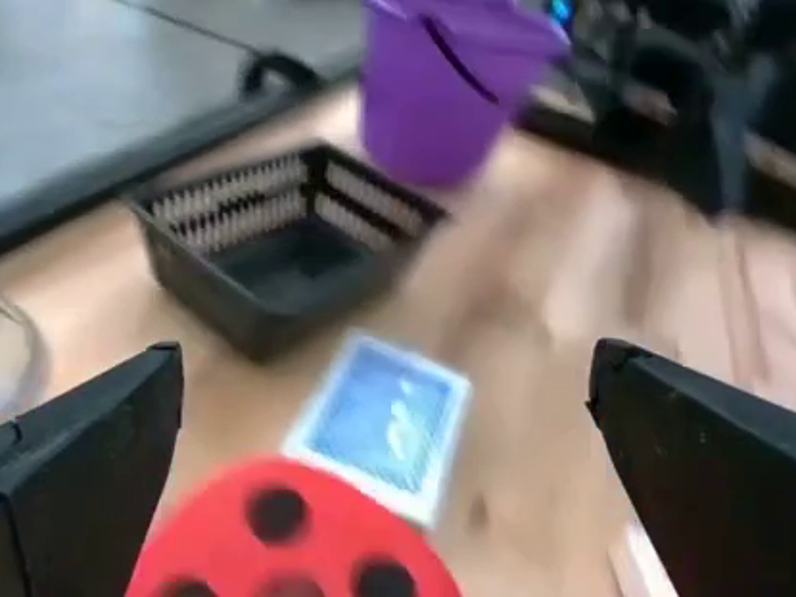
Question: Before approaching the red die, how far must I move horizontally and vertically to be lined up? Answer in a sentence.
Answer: Move the gripper 2.1 centimetres to the left and 6.4 centimetres down.

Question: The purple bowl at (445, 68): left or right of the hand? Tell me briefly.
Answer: Right for the purple bowl.

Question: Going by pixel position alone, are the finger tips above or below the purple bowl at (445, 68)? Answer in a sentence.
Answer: In the shot, the finger tips are below the purple bowl at (445, 68).

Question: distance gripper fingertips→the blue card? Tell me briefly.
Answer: The fingertips are 17.8 centimetres from the blue card.

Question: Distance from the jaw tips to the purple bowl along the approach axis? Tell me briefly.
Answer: The purple bowl: 35.3 centimetres.

